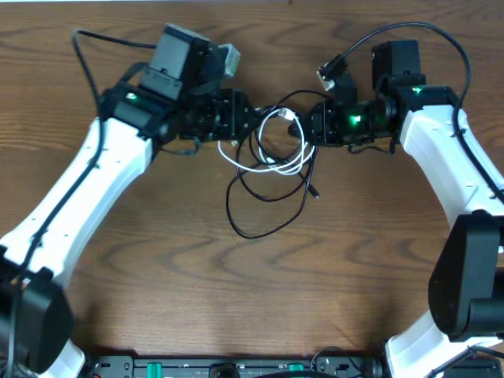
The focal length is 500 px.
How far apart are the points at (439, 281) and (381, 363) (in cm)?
25.6
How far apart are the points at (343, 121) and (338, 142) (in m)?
0.035
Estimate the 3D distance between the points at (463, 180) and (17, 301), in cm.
44.9
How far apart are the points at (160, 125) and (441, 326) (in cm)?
34.5
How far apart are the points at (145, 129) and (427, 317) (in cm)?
38.1
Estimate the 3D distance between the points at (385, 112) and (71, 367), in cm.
51.8
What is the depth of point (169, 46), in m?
0.561
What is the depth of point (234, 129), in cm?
64.7
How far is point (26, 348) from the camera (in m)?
0.444
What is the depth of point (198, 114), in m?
0.632
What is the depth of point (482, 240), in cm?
43.8
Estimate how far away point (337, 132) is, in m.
0.750
